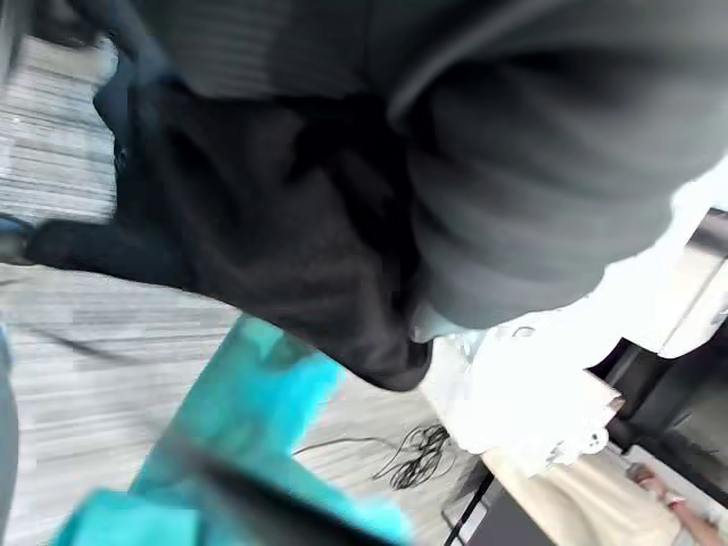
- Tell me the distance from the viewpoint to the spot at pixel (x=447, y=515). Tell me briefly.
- Roughly 1931 mm.
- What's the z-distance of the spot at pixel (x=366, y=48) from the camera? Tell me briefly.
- Approximately 67 mm.
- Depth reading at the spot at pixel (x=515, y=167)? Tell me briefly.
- Looks like 67 mm.
